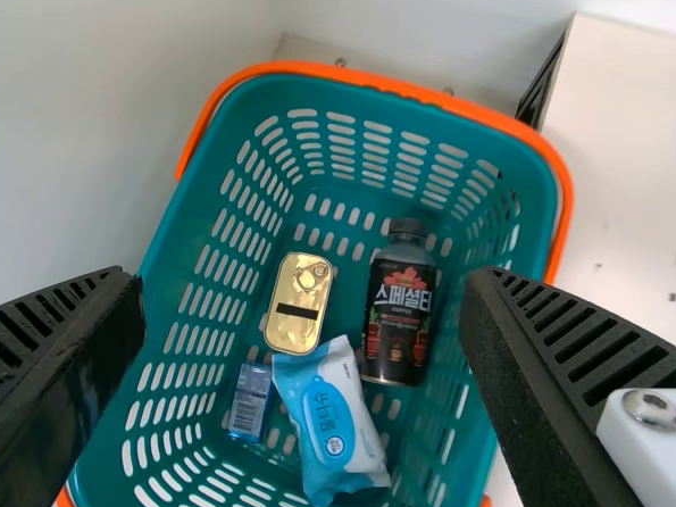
The small blue box at pixel (249, 401) sits 18 inches from the camera.
The scene depth at the gold-topped tin at pixel (299, 304) is 18 inches.
Between the coffee bottle at pixel (401, 315) and the surface at (549, 341), the more distant from the lens is the coffee bottle at pixel (401, 315).
The picture puts the surface at (235, 93) at a depth of 13 inches.
The surface at (217, 11) sits 17 inches from the camera.
The range from the camera to the surface at (76, 166) is 13 inches.
